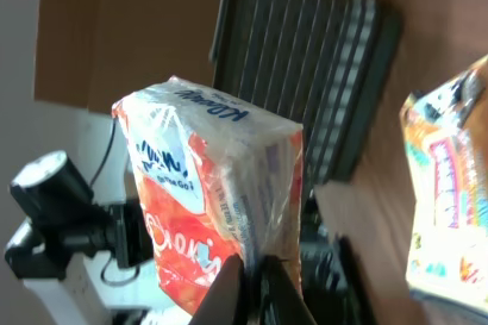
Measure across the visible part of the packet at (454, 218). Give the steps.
Real size ≈ 19.1 cm
Edge pixels: (450, 80), (458, 302)
Apparent size = √((458 - 450)² + (302 - 80)²) = 222 px
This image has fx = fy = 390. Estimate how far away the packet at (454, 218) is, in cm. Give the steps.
Distance = focal length · real size / apparent size = 390 · 19.1 / 222 = 33.6 cm
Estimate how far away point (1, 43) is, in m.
2.308
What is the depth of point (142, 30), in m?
0.951
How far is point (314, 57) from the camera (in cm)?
62.4
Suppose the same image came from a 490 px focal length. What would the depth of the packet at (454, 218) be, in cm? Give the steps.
Distance = focal length · real size / apparent size = 490 · 19.1 / 222 = 42.2 cm
